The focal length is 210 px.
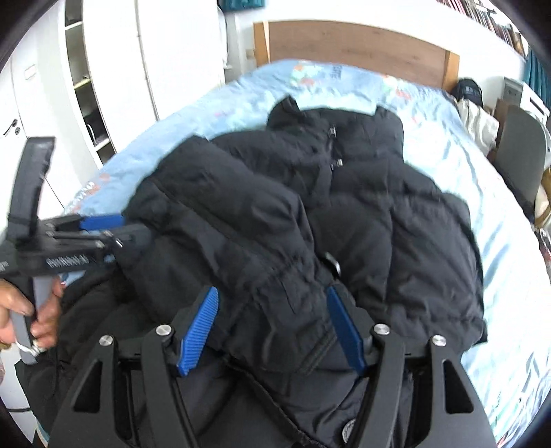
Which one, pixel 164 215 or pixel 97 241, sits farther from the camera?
pixel 164 215

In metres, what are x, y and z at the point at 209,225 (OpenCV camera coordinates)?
(-0.055, -0.006, 0.178)

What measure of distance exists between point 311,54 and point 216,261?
1.610 m

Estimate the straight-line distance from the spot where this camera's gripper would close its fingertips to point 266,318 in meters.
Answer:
0.023

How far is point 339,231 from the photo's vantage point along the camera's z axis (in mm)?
170

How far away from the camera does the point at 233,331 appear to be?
0.449 feet

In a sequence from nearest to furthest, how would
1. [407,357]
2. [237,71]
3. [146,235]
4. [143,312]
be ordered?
[407,357] < [143,312] < [146,235] < [237,71]

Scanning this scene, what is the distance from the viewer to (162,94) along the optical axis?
3.003 feet

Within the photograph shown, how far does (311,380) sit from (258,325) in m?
0.054

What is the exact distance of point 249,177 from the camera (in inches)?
7.76

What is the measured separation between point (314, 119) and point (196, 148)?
0.228m

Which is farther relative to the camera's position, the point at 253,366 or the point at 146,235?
the point at 146,235

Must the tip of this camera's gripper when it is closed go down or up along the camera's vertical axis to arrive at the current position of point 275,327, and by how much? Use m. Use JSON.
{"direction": "down", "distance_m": 0.026}

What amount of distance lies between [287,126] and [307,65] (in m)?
1.086

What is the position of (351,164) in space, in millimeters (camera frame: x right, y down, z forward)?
(117, -100, 286)

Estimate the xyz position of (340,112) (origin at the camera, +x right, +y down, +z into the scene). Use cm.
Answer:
(16.2, -28.6, 43.2)

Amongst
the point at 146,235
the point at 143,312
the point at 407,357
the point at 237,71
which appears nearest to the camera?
the point at 407,357

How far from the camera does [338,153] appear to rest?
1.031ft

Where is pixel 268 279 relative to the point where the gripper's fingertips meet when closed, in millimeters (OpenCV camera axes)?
(-4, -3, 17)

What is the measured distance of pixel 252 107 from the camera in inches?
26.35

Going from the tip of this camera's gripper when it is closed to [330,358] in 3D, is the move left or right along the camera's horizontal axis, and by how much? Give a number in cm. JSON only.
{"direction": "right", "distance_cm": 3.8}

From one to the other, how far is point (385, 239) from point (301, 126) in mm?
283

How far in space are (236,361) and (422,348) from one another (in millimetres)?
124

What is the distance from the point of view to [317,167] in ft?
0.936

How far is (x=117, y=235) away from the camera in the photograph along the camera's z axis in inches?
5.89

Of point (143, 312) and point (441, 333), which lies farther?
point (143, 312)

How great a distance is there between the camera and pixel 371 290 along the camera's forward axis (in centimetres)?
14.5
